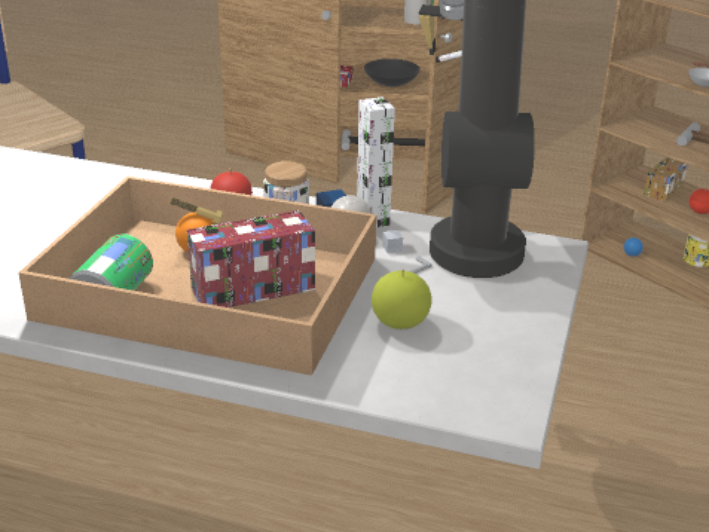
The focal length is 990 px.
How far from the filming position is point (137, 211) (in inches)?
61.53

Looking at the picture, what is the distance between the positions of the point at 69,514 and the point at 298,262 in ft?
2.843

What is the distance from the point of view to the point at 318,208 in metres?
1.465

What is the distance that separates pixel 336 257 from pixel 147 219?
12.39 inches

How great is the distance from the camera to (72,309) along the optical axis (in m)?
1.301

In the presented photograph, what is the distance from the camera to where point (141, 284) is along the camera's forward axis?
1.410m

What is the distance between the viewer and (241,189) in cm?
157.3

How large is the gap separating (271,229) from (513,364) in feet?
1.222

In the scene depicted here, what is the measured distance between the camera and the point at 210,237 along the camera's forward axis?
1.333 m

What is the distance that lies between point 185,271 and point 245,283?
0.437ft

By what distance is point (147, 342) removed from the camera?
4.239 feet

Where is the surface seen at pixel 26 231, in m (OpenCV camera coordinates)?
(-0.506, -0.054, 1.541)

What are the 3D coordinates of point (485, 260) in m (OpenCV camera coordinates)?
(0.189, -0.008, 1.427)

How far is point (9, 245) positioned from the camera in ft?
4.925

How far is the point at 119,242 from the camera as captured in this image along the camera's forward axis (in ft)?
4.467

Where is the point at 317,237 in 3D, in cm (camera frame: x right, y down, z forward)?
(-5.6, -4.3, 149.1)
